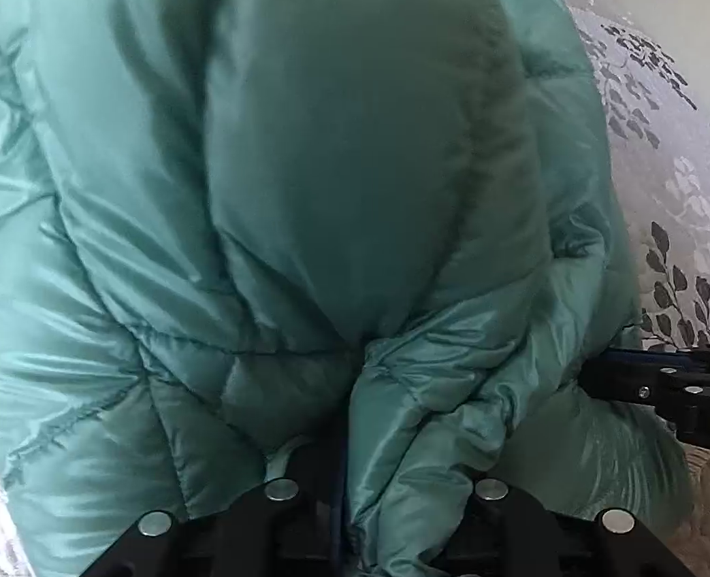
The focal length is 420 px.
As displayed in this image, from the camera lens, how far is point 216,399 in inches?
3.57

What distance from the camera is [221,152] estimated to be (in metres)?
0.074

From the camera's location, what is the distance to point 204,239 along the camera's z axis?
0.080 m

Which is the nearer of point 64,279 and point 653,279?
point 64,279

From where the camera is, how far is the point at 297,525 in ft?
0.228

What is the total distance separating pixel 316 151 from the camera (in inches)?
2.87

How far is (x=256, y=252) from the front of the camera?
3.22 inches

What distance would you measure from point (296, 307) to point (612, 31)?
1.839 ft

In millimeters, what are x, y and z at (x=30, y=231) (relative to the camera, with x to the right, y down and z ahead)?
(-78, -14, 77)

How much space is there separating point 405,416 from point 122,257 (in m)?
0.069

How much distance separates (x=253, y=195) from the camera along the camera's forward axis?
77mm

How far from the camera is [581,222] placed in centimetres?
10.8

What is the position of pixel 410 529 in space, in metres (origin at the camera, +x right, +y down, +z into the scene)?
(0.010, 0.044, 0.068)

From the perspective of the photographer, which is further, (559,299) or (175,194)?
(559,299)

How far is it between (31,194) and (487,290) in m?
0.111

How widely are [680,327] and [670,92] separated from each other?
35.1 cm

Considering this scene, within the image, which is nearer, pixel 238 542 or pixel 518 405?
pixel 238 542

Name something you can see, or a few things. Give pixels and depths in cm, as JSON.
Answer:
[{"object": "teal quilted puffer jacket", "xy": [262, 194], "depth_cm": 7.7}]
